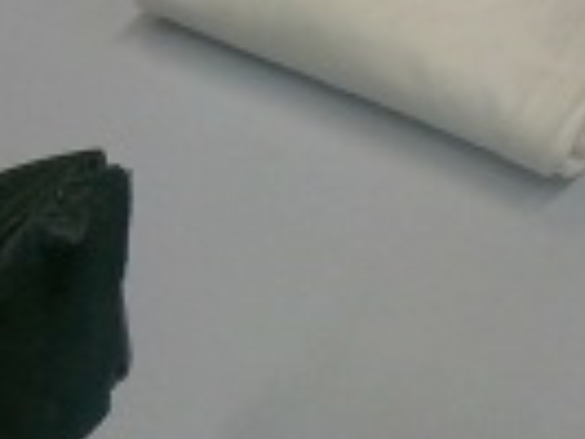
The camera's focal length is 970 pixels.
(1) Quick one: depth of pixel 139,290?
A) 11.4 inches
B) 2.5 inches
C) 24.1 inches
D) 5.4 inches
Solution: A
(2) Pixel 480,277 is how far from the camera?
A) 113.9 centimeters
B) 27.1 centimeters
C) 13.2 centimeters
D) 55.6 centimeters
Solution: B
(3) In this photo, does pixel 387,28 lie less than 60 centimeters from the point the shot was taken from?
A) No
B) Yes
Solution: B
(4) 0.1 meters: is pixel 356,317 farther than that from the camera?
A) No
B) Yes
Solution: B
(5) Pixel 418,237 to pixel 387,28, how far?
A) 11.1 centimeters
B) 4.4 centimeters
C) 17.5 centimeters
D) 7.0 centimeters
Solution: D
